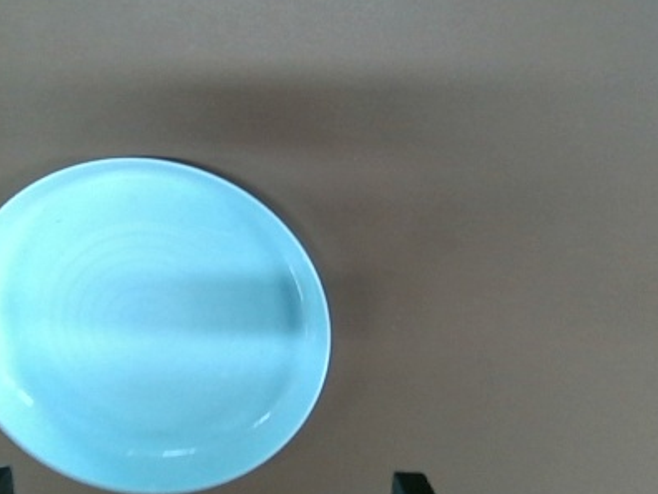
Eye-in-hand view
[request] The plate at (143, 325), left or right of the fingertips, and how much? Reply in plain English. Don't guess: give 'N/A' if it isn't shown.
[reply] Around 4.4 centimetres to the left.
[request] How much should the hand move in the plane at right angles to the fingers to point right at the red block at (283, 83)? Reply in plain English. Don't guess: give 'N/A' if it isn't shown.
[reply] N/A
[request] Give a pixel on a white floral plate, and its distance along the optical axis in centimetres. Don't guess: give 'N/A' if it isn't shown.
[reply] N/A
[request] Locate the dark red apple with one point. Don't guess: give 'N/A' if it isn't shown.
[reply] N/A
